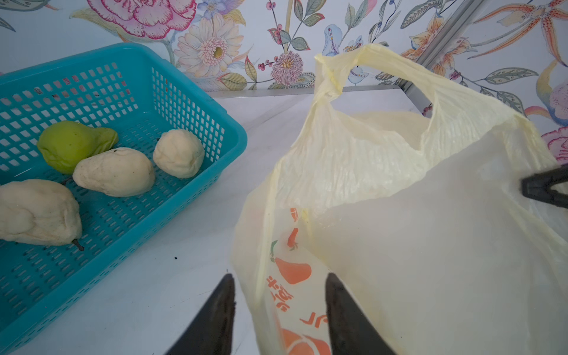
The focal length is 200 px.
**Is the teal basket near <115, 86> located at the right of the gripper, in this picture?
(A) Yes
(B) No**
(B)

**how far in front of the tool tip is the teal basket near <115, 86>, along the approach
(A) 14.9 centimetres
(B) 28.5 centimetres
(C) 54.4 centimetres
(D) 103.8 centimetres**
(B)

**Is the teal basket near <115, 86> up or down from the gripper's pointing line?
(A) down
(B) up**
(B)

